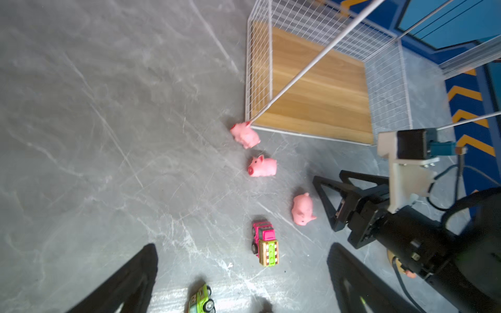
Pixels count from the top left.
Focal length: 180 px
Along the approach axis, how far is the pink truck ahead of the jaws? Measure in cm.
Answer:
10.1 centimeters
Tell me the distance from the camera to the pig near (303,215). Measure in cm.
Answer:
27.9 centimeters
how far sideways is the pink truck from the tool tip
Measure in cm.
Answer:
Right 3.1 centimeters
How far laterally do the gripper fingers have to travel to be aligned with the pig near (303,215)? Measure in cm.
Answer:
Right 9.7 centimeters
